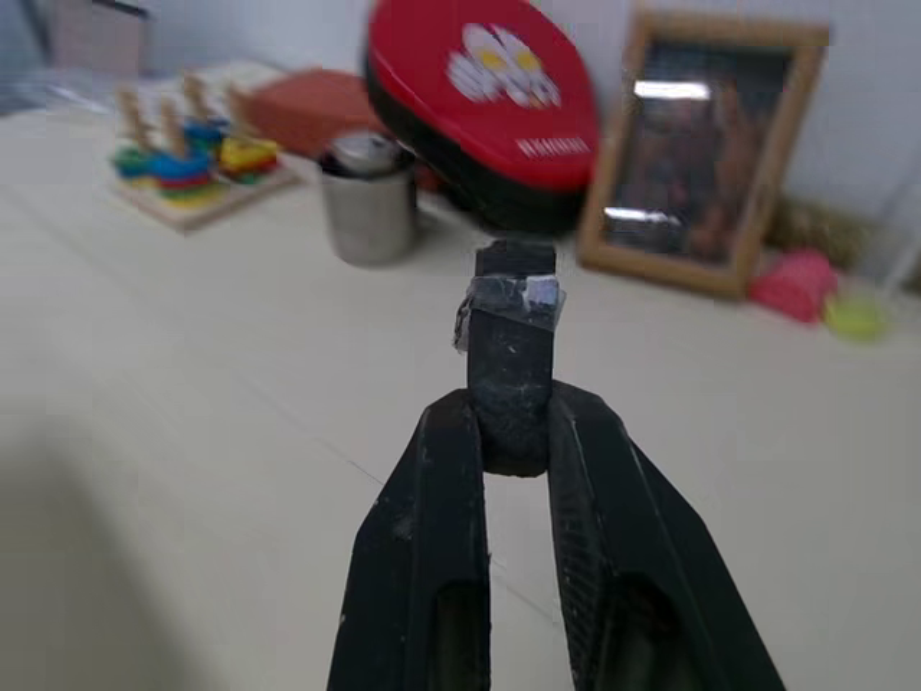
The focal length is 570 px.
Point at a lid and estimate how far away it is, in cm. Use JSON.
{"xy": [363, 151], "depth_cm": 41.3}
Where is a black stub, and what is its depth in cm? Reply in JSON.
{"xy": [510, 353], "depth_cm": 9.4}
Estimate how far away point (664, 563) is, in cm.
6.1
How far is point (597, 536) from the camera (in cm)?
6.4
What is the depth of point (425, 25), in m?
0.47
